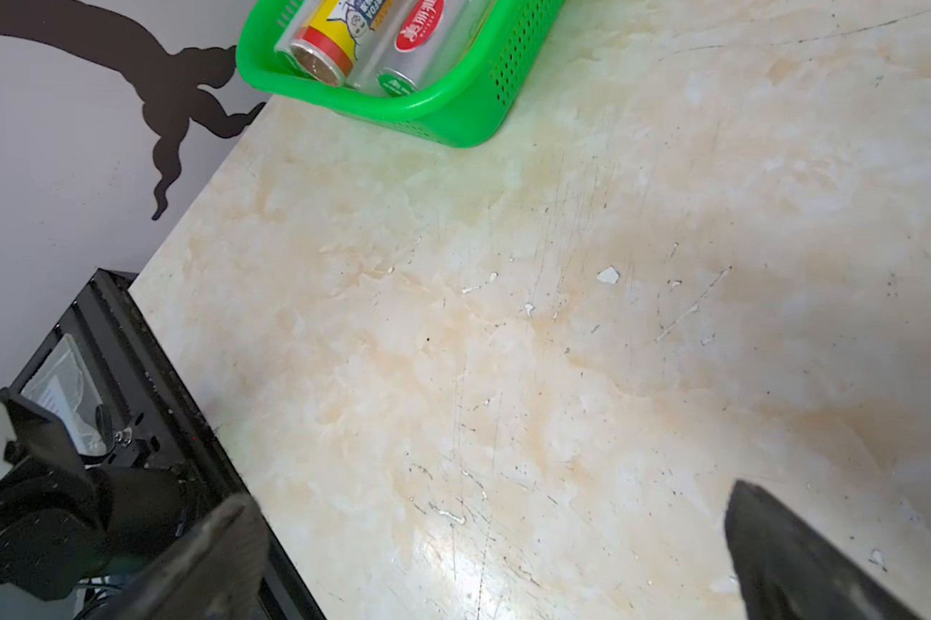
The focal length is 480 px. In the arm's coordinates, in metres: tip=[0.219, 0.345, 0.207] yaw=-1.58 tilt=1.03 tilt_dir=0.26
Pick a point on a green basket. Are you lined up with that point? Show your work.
Green basket: pixel (455, 113)
Spot straight below the gripper: (643, 525)
Offset right in the image ≈ -0.080 m
Offset up in the image ≈ 0.225 m
Image right, in the arm's axes = (cos(yaw), sin(yaw)) = (cos(-1.58), sin(-1.58)) = (-0.009, -1.000)
Image up, in the arm's axes = (-sin(yaw), cos(yaw)) = (1.000, -0.009)
Move = offset right * image right + offset up * image up = -0.080 * (-0.009, -1.000) + 0.225 * (1.000, -0.009) = (0.226, 0.078) m
Goal = tip + move = (0.219, 0.345) + (0.226, 0.078) = (0.445, 0.423) m
Length of the move = sqrt(0.226^2 + 0.078^2) = 0.239 m
Lined up (within 0.02 m)? 0.239 >= 0.02, so no
